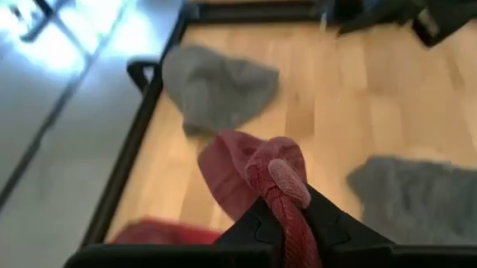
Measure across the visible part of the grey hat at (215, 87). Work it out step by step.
Physical size: about 20.4 cm
Endpoints: (167, 91), (277, 84)
Apparent size = sqrt((277 - 167)^2 + (91 - 84)^2) = 110 px
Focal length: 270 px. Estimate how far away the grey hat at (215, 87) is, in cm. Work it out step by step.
Depth = focal length * physical size / apparent size = 270 * 20.4 / 110 = 50.1 cm
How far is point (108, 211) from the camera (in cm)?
37.1
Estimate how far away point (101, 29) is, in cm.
218.2
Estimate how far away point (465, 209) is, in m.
0.306
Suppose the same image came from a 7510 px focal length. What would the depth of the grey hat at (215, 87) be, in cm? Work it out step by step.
Depth = focal length * physical size / apparent size = 7510 * 20.4 / 110 = 1392.8 cm
